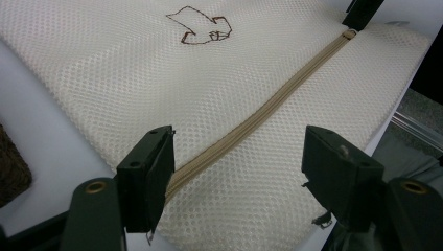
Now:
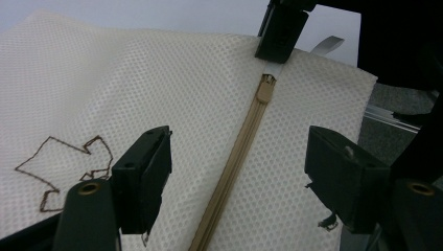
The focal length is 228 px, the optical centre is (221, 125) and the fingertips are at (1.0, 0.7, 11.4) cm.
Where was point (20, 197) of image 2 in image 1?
[170, 30]
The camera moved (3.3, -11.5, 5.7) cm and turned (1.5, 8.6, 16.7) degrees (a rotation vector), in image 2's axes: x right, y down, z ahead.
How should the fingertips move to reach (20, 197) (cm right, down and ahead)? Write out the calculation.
Match in image 1: (170, 30)
Lens distortion: small
With the camera's turn undone = (170, 30) rotated by (-1.5, -8.6, -16.7) degrees = (108, 56)
Parallax in y = 56 − 197 = -141 px
Pixels from centre = 56 − 125 = -69 px
Depth = (focal length × move down − pixels from centre × move ahead) ÷ parallax = (228 × (-11.5) − (-69) × 5.7) ÷ (-141) = (-2622 − (-393.3)) ÷ (-141) = -2228.7 ÷ (-141) = 15.8 cm
Right of the camera ≈ -14.1 cm
Down from the camera ≈ 5.0 cm
Offset = (right, down, depth) − fingertips = (-14.1, 5.0, 15.8) − (1.0, 0.7, 11.4) = (-15.1, 4.3, 4.4) cm
Between the fingers? no
